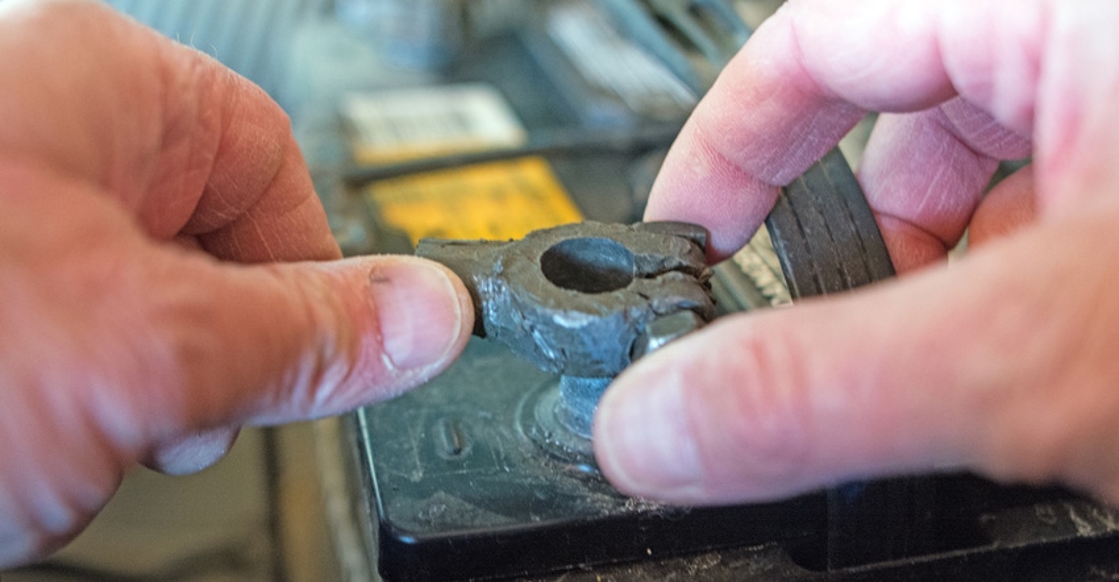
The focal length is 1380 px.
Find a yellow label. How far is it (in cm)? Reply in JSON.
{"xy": [477, 202], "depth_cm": 39.1}
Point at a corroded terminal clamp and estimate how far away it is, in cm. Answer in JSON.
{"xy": [582, 289], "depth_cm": 26.4}
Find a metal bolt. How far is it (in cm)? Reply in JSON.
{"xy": [665, 332], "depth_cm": 23.2}
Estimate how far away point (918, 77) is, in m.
0.260
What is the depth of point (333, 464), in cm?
31.4
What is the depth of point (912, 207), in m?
0.317
